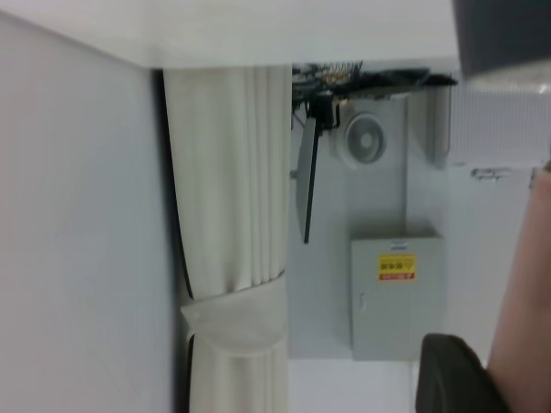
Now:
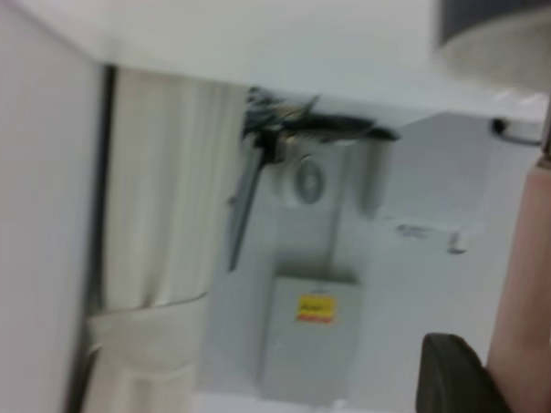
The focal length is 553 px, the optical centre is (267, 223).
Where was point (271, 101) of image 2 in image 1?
[318, 69]
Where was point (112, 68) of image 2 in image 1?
[159, 71]
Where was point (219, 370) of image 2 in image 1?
[310, 339]
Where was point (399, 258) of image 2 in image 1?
[476, 202]
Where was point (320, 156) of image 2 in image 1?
[375, 112]
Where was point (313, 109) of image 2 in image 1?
[362, 69]
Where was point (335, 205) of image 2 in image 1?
[400, 159]
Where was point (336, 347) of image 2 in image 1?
[423, 302]
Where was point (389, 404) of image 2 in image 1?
[487, 350]
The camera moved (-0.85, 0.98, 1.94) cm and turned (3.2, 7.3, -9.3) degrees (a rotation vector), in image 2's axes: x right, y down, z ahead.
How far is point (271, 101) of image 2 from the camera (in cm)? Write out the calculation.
In image 1: (318, 69)
Lens distortion: small
Without the rotation = (318, 69) rotated by (-3.2, -7.3, 9.3) degrees = (269, 107)
Shift in y = 107 − 101 = 6 px, too small to triangulate
Depth by eye ≈ 126.7 cm
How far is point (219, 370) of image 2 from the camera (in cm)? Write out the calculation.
In image 1: (310, 339)
Lens distortion: small
Without the rotation = (310, 339) rotated by (-3.2, -7.3, 9.3) degrees = (218, 371)
Shift in x = 218 − 219 = -1 px, too small to triangulate
Depth by eye ≈ 231.2 cm
